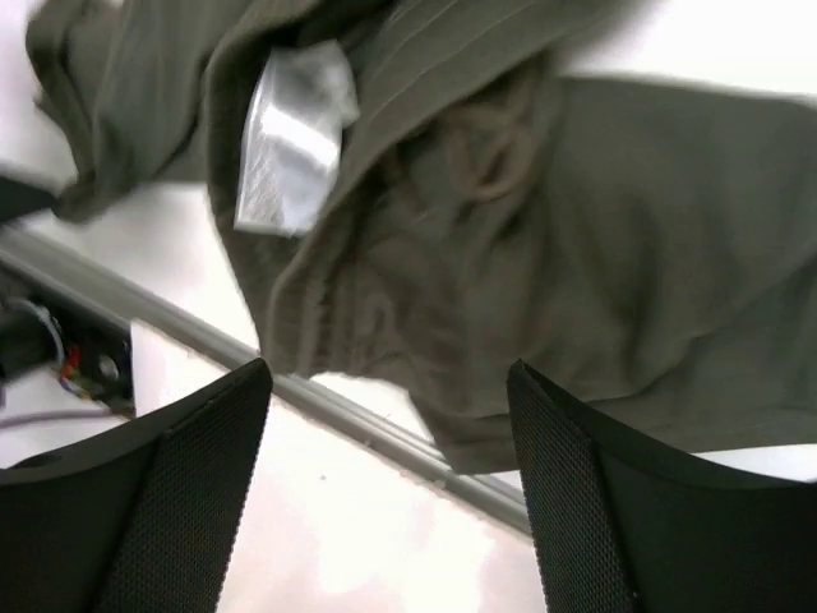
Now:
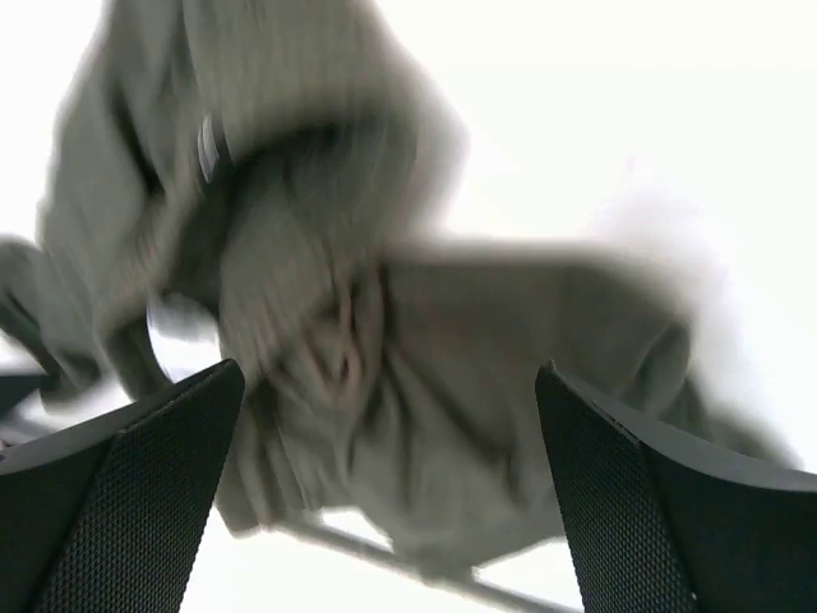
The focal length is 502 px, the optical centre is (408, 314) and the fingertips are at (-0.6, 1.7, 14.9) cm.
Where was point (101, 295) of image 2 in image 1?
[232, 19]
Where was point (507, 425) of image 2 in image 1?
[641, 290]
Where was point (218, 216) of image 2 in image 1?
out of view
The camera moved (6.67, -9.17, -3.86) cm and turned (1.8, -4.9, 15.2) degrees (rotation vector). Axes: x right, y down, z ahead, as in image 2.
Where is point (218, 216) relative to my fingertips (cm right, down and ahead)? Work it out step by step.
In image 1: out of view, so can't triangulate
Depth by eye ~ 21.5 cm
Right of the camera = (x - centre x) * depth / focal length = (218 - 408) * 21.5 / 502 = -8.1 cm
Down from the camera = (y - centre y) * depth / focal length = (216 - 314) * 21.5 / 502 = -4.2 cm
From the fingertips = (right, down, depth) - fingertips = (-8.1, -4.2, 21.5) - (-0.6, 1.7, 14.9) = (-7.5, -5.9, 6.6) cm
Would closing now pinch that exact spot? no
